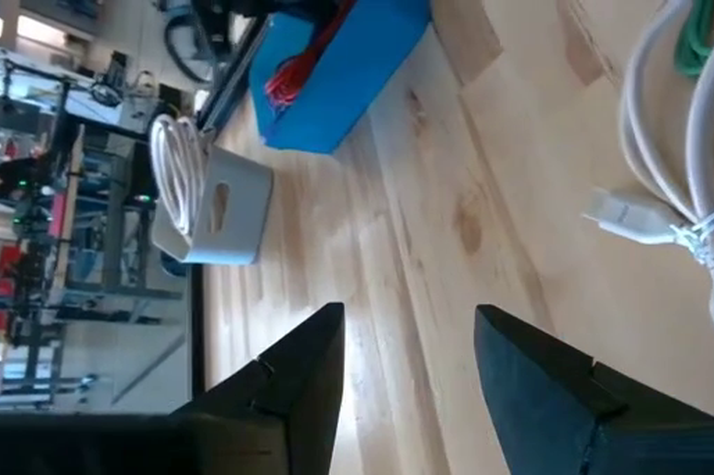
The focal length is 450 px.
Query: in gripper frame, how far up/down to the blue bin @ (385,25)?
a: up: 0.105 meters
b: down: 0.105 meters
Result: a
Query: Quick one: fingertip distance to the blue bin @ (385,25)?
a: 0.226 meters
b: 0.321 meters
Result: b
